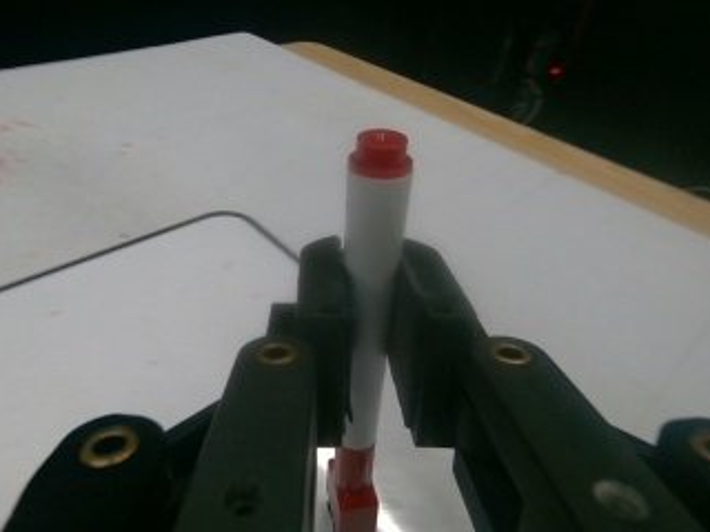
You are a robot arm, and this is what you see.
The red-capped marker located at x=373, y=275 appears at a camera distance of 91 millimeters.
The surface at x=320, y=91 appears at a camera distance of 431 millimeters.
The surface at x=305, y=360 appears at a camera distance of 69 millimeters.
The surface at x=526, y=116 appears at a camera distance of 1769 millimeters.
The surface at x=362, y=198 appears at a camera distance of 84 millimeters.
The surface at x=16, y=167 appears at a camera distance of 284 millimeters.
